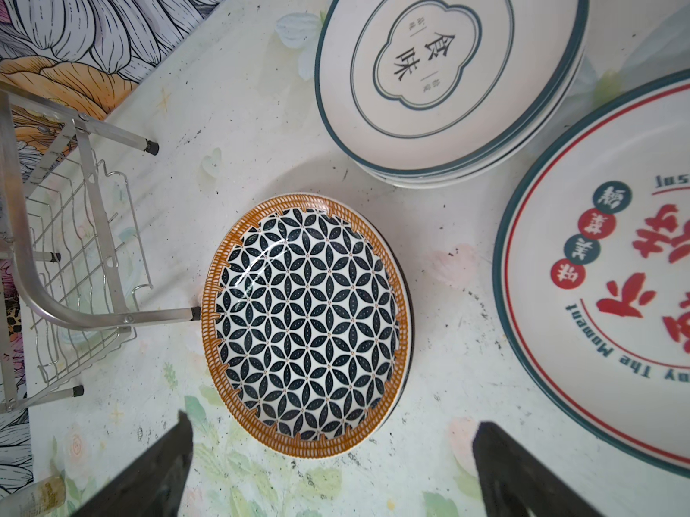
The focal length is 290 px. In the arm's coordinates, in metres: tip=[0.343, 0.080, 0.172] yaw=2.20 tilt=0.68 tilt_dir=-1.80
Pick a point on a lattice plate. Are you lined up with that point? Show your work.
Lattice plate: at (308, 326)
Spot straight below the gripper: (410, 358)
Offset right in the picture ≈ -0.101 m
Offset up in the picture ≈ 0.009 m
Picture right, in the arm's axes = (cos(yaw), sin(yaw)) = (cos(2.20), sin(2.20)) = (-0.589, 0.808)
Picture up, in the arm's axes = (-sin(yaw), cos(yaw)) = (-0.808, -0.589)
Move = offset right × picture right + offset up × picture up = -0.101 × (-0.589, 0.808) + 0.009 × (-0.808, -0.589) = (0.052, -0.087) m
Goal = tip + move = (0.343, 0.080) + (0.052, -0.087) = (0.395, -0.007) m
Length of the move = √(0.052² + (-0.087)²) = 0.101 m
Lined up (within 0.02 m)? 0.101 ≥ 0.02, so no
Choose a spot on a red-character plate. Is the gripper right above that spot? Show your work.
Red-character plate: at (645, 268)
Spot straight below the gripper: (410, 358)
Offset right in the picture ≈ 0.131 m
Offset up in the picture ≈ 0.056 m
Picture right, in the arm's axes = (cos(yaw), sin(yaw)) = (cos(2.20), sin(2.20)) = (-0.589, 0.808)
Picture up, in the arm's axes = (-sin(yaw), cos(yaw)) = (-0.808, -0.589)
Move = offset right × picture right + offset up × picture up = 0.131 × (-0.589, 0.808) + 0.056 × (-0.808, -0.589) = (-0.122, 0.073) m
Goal = tip + move = (0.343, 0.080) + (-0.122, 0.073) = (0.221, 0.153) m
Length of the move = √((-0.122)² + 0.073²) = 0.142 m
Lined up (within 0.02 m)? 0.142 ≥ 0.02, so no
